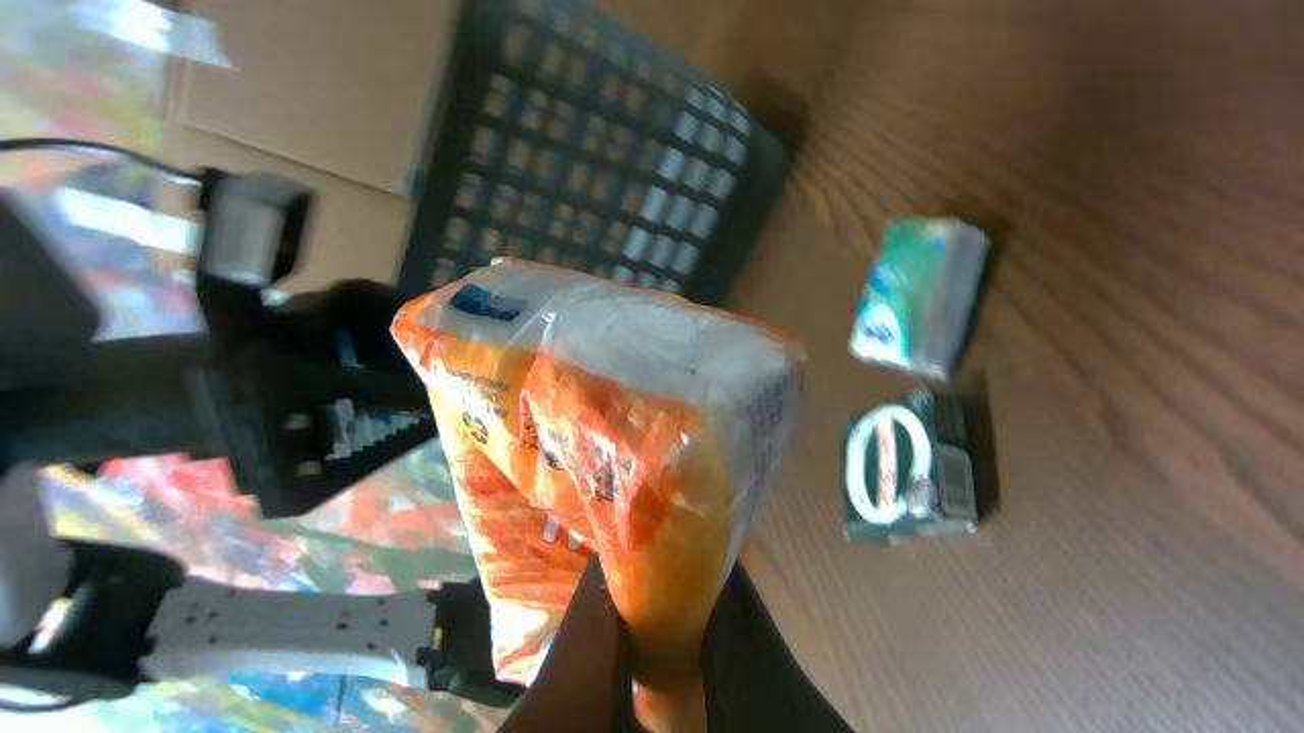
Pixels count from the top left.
> How broad is the teal packet at (921, 288) (centimetres)?
Roughly 5.1 cm
> Quick question, how long is the teal packet at (921, 288) (centimetres)?
Roughly 7.5 cm
> How far back from the lens is the teal packet at (921, 288) (centimetres)?
Roughly 31.8 cm
